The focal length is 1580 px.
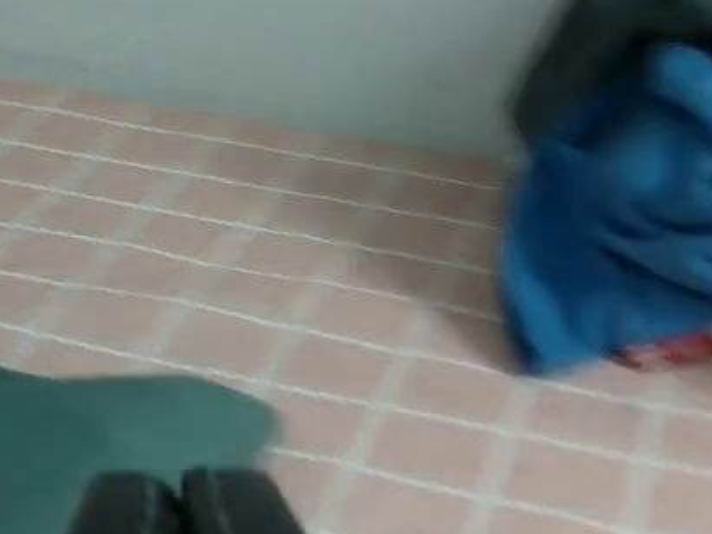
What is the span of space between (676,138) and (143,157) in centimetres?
28.7

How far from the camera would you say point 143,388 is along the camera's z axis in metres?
0.54

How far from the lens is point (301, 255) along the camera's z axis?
0.73 m

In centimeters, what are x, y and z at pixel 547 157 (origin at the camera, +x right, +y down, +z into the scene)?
(7.6, -4.5, 65.7)

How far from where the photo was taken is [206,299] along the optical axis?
2.259ft

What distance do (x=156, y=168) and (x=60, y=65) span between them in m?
0.10

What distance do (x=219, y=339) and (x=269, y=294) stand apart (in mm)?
43

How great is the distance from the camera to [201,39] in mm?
820

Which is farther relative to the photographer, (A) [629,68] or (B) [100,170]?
(B) [100,170]

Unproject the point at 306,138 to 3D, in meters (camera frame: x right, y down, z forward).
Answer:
(-0.026, -0.067, 0.832)

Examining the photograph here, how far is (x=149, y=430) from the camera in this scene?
52.1cm

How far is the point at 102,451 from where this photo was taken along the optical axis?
505 mm

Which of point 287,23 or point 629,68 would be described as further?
point 287,23

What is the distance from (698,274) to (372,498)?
0.505 ft

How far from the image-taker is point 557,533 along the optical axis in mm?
573

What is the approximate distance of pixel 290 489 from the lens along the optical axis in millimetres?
579

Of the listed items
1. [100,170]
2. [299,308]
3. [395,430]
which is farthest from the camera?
[100,170]

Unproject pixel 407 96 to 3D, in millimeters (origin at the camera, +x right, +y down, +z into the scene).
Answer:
(26, -86, 807)

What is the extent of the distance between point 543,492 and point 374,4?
0.957ft

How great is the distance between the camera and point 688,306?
2.121 feet

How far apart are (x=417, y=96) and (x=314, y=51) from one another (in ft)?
0.19

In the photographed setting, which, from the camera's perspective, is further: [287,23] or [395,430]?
[287,23]

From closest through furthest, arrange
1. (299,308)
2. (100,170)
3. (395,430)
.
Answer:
(395,430), (299,308), (100,170)
